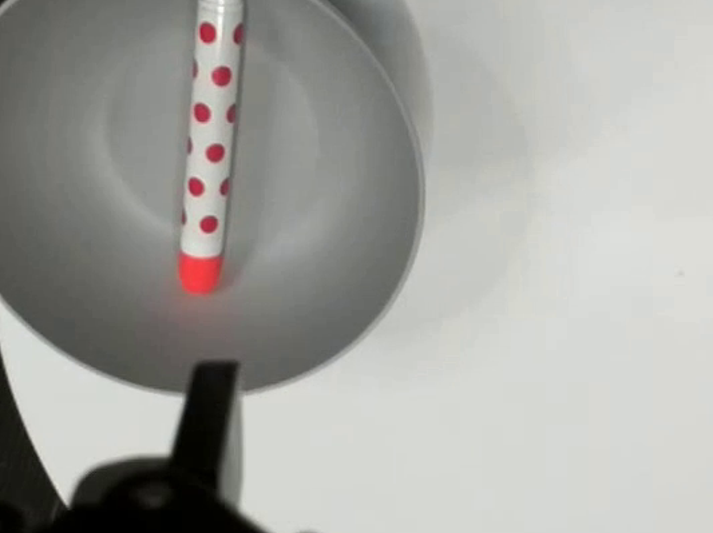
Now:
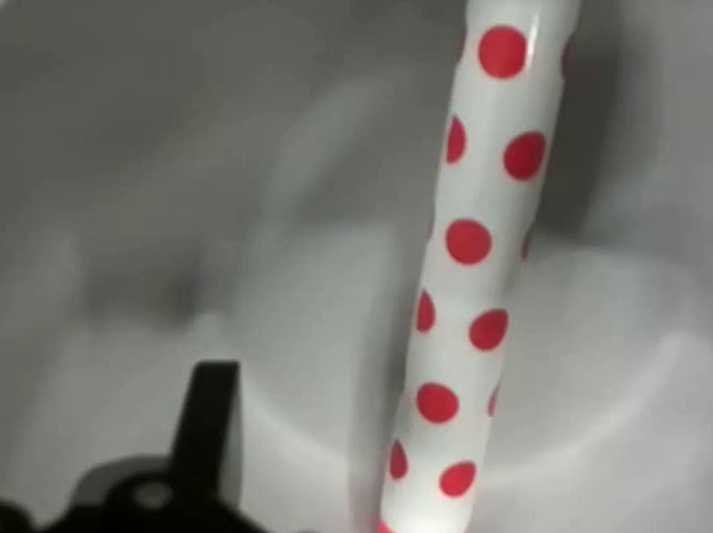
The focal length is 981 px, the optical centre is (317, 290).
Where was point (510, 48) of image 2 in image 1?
[211, 32]
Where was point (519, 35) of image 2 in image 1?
[214, 27]
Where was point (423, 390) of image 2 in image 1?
[190, 181]
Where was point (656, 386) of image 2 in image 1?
[310, 190]
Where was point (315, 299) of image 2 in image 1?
[153, 144]
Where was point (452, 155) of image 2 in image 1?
[195, 76]
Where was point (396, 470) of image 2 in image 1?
[183, 223]
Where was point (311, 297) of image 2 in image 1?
[151, 142]
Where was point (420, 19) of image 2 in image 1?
[188, 17]
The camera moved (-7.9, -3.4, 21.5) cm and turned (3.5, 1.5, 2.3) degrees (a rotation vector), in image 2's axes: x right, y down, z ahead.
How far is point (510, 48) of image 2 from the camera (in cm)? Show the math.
Match in image 1: (211, 32)
Lens distortion: small
Without the rotation = (211, 32) rotated by (-3.5, -1.5, -2.3) degrees = (178, 99)
Disparity in x = 178 − 510 = -332 px
Pixels from centre = 178 − 317 = -139 px
Depth = (focal length × move right − pixels from centre × move ahead) ÷ disparity = (981 × (-7.9) − (-139) × 21.5) ÷ (-332) = (-7749.9 − (-2988.5)) ÷ (-332) = -4761.4 ÷ (-332) = 14.3 cm
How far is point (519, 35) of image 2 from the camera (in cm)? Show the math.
Match in image 1: (214, 27)
Lens distortion: small
Without the rotation = (214, 27) rotated by (-3.5, -1.5, -2.3) degrees = (180, 94)
Disparity in x = 180 − 519 = -339 px
Pixels from centre = 180 − 317 = -137 px
Depth = (focal length × move right − pixels from centre × move ahead) ÷ disparity = (981 × (-7.9) − (-137) × 21.5) ÷ (-339) = (-7749.9 − (-2945.5)) ÷ (-339) = -4804.4 ÷ (-339) = 14.2 cm
